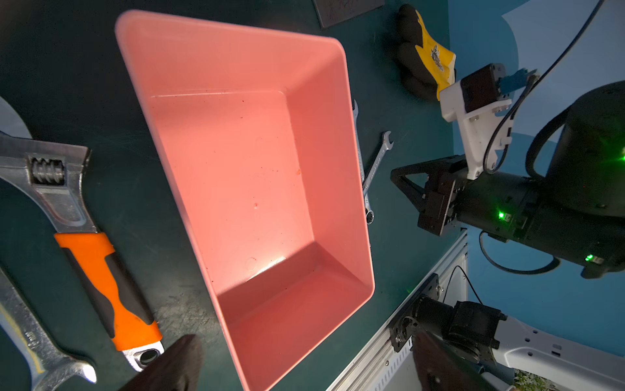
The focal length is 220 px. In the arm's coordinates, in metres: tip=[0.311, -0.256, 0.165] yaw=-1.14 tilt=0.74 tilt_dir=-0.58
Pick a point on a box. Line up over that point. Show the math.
Box: pixel (236, 169)
Spot straight below the gripper: (214, 246)
Error right in the image ≈ 0.024 m
Error up in the image ≈ 0.069 m
Image right, in the arm's axes = (cos(yaw), sin(yaw)) = (cos(-1.14), sin(-1.14)) = (0.418, -0.909)
Image up, in the arm's axes = (-sin(yaw), cos(yaw)) = (0.909, 0.418)
Move = error right * image right + error up * image up = 0.024 * (0.418, -0.909) + 0.069 * (0.909, 0.418) = (0.073, 0.007) m
Target = tip + move = (0.311, -0.256) + (0.073, 0.007) = (0.384, -0.249) m
Length of the move = sqrt(0.073^2 + 0.007^2) = 0.073 m
Lined up already (within 0.02 m)? 0.073 >= 0.02, so no
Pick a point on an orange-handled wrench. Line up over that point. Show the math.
Orange-handled wrench: pixel (104, 284)
Spot straight below the gripper: (214, 246)
Error right in the image ≈ -0.079 m
Error up in the image ≈ -0.010 m
Image right, in the arm's axes = (cos(yaw), sin(yaw)) = (cos(-1.14), sin(-1.14)) = (0.418, -0.909)
Image up, in the arm's axes = (-sin(yaw), cos(yaw)) = (0.909, 0.418)
Move = error right * image right + error up * image up = -0.079 * (0.418, -0.909) + (-0.010) * (0.909, 0.418) = (-0.042, 0.068) m
Target = tip + move = (0.311, -0.256) + (-0.042, 0.068) = (0.269, -0.188) m
Length of the move = sqrt((-0.042)^2 + 0.068^2) = 0.080 m
Lined up already (within 0.02 m)? 0.080 >= 0.02, so no
